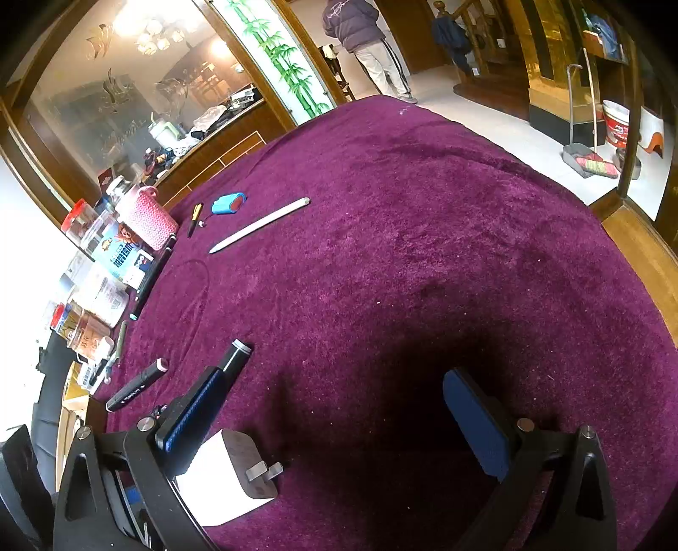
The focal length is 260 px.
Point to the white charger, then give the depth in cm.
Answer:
(231, 483), 9.7 cm

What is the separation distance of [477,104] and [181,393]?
286.9 centimetres

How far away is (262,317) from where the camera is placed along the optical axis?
19.6 cm

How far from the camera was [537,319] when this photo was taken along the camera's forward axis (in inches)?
4.03

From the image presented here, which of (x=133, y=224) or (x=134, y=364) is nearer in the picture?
(x=134, y=364)

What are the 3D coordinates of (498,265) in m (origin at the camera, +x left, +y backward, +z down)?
(-0.095, -0.130, -0.015)

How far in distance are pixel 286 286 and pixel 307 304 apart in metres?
0.032

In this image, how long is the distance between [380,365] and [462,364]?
1.70 inches

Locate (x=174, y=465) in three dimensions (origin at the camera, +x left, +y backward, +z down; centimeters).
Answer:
(5.0, -5.6, 5.4)

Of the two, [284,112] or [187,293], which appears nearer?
[187,293]

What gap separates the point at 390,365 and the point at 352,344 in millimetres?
27

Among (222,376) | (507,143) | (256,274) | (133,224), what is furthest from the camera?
(507,143)

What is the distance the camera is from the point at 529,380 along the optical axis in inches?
3.56

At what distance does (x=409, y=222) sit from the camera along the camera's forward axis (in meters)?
0.183

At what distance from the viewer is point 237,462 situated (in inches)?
4.24

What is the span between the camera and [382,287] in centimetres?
16.2

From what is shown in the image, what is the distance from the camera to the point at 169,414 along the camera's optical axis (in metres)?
0.070

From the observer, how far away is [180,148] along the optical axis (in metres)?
0.884
